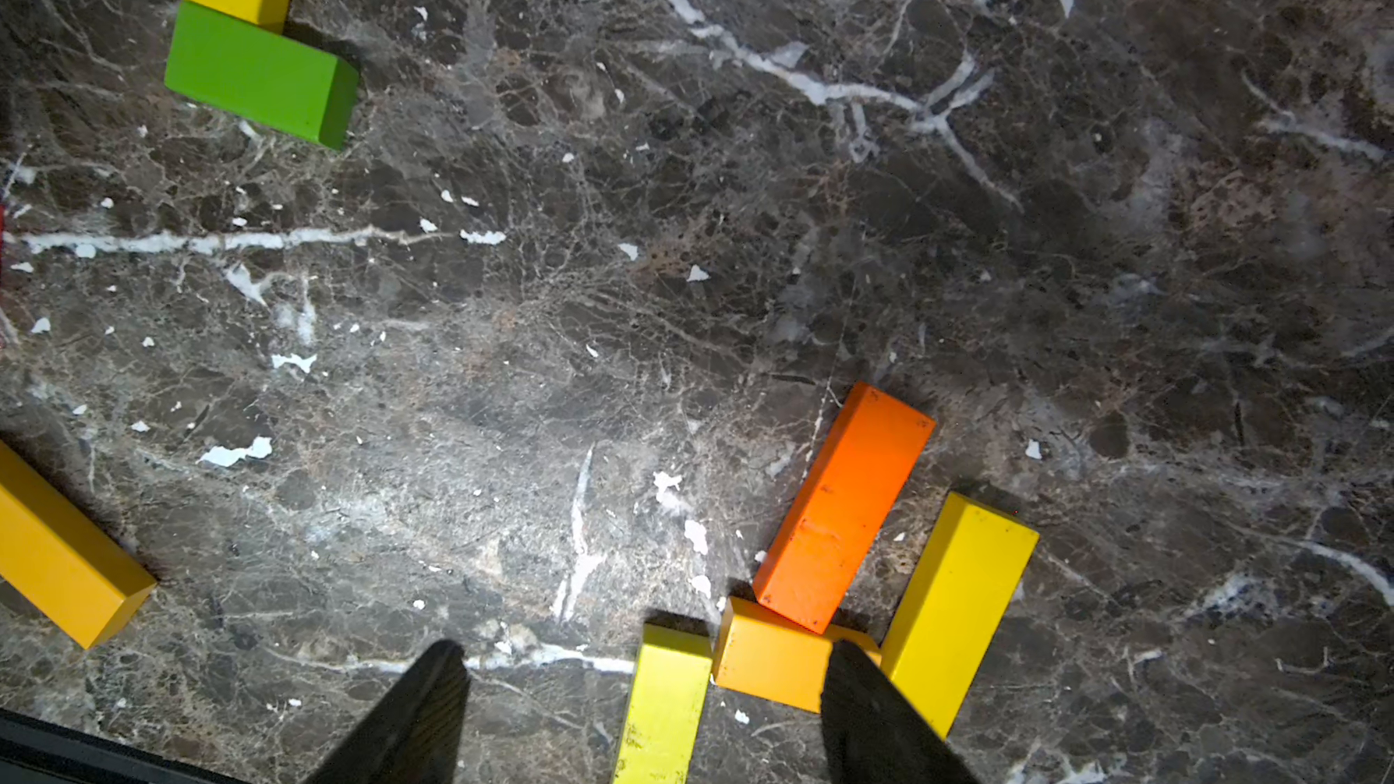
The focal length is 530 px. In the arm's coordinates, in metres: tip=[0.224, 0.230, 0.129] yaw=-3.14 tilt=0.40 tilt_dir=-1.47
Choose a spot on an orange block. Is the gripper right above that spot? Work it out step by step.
Orange block: pixel (876, 439)
Where the gripper would land: (653, 474)
Offset right in the picture ≈ 0.083 m
Offset up in the picture ≈ 0.018 m
Picture right, in the arm's axes = (cos(yaw), sin(yaw)) = (cos(-3.14), sin(-3.14)) = (-1.000, -0.002)
Picture up, in the arm's axes = (-sin(yaw), cos(yaw)) = (0.002, -1.000)
Move = offset right · picture right + offset up · picture up = 0.083 · (-1.000, -0.002) + 0.018 · (0.002, -1.000) = (-0.083, -0.018) m
New position = tip + move = (0.224, 0.230) + (-0.083, -0.018) = (0.141, 0.212) m
Distance to move = √((-0.083)² + (-0.018)²) = 0.085 m
Lined up (within 0.02 m)? 0.085 ≥ 0.02, so no
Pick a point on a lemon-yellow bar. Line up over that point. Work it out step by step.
Lemon-yellow bar: pixel (674, 660)
Where the gripper would land: (653, 474)
Offset right in the picture ≈ 0.009 m
Offset up in the picture ≈ -0.066 m
Picture right, in the arm's axes = (cos(yaw), sin(yaw)) = (cos(-3.14), sin(-3.14)) = (-1.000, -0.002)
Picture up, in the arm's axes = (-sin(yaw), cos(yaw)) = (0.002, -1.000)
Move = offset right · picture right + offset up · picture up = 0.009 · (-1.000, -0.002) + (-0.066) · (0.002, -1.000) = (-0.009, 0.066) m
New position = tip + move = (0.224, 0.230) + (-0.009, 0.066) = (0.215, 0.296) m
Distance to move = √((-0.009)² + 0.066²) = 0.067 m
Lined up before moving (within 0.02 m)? 0.067 ≥ 0.02, so no
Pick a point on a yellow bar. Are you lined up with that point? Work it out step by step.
Yellow bar: pixel (50, 534)
Where the gripper would land: (653, 474)
Offset right in the picture ≈ -0.242 m
Offset up in the picture ≈ -0.024 m
Picture right, in the arm's axes = (cos(yaw), sin(yaw)) = (cos(-3.14), sin(-3.14)) = (-1.000, -0.002)
Picture up, in the arm's axes = (-sin(yaw), cos(yaw)) = (0.002, -1.000)
Move = offset right · picture right + offset up · picture up = -0.242 · (-1.000, -0.002) + (-0.024) · (0.002, -1.000) = (0.242, 0.024) m
New position = tip + move = (0.224, 0.230) + (0.242, 0.024) = (0.466, 0.254) m
Distance to move = √(0.242² + 0.024²) = 0.243 m
Lined up (within 0.02 m)? 0.243 ≥ 0.02, so no
